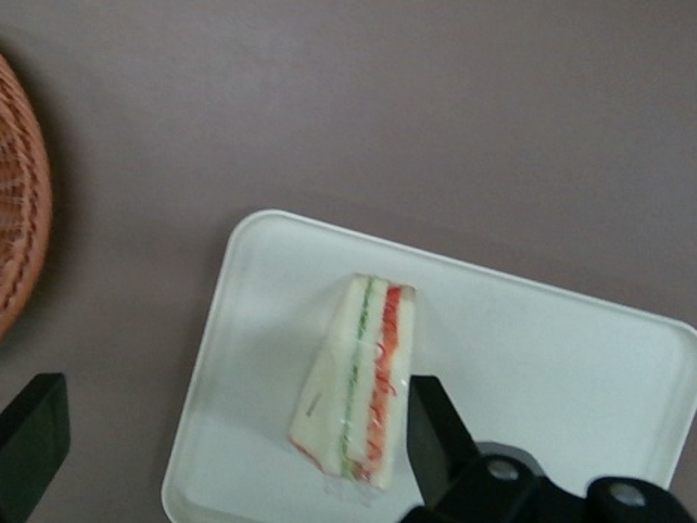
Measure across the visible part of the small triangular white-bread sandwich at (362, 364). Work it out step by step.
True size: about 14.5 cm
Opposite edges: (333, 476), (385, 280)
Size in pixels = sqrt((385 - 333)^2 + (476 - 280)^2) = 203 px
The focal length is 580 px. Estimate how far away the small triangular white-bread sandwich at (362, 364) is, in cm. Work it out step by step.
Depth = focal length * true size / size in pixels = 580 * 14.5 / 203 = 41.4 cm
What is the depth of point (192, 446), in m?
0.452
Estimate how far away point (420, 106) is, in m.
0.431
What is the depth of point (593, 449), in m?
0.450
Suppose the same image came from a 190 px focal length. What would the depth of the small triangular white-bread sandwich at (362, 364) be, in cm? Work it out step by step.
Depth = focal length * true size / size in pixels = 190 * 14.5 / 203 = 13.6 cm
